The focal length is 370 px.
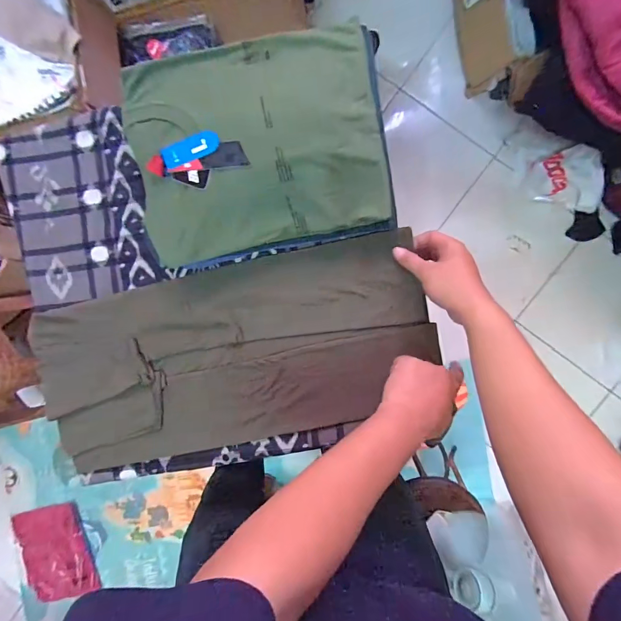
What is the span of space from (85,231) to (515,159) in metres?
1.328

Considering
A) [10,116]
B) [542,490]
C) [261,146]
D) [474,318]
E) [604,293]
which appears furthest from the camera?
[604,293]

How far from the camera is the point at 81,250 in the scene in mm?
616

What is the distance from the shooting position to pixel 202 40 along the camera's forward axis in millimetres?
1268

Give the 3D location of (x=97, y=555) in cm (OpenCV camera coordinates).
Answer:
(-86.0, 99.2, 150.1)

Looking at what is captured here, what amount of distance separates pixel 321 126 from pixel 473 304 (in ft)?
0.999

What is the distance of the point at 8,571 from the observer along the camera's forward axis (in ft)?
5.257

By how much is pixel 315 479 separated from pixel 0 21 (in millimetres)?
1469

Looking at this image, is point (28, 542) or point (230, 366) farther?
point (28, 542)

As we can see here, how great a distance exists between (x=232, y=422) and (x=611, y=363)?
1425 mm

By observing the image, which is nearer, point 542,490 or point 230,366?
point 542,490

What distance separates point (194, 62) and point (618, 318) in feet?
5.032

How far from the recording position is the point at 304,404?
589 mm

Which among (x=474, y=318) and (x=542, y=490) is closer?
(x=542, y=490)

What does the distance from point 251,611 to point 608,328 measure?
1546 mm

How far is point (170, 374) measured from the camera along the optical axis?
610mm

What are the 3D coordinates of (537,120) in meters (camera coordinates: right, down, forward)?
(0.731, -0.614, 1.197)

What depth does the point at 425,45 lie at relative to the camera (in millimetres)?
1501

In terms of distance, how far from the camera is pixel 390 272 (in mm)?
549

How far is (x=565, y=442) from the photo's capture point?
346 millimetres

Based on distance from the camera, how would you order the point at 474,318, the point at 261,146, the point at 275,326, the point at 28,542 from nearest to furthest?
1. the point at 474,318
2. the point at 261,146
3. the point at 275,326
4. the point at 28,542

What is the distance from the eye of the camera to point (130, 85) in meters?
0.522

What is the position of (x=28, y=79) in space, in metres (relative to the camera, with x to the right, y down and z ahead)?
(-0.815, -0.667, 1.074)
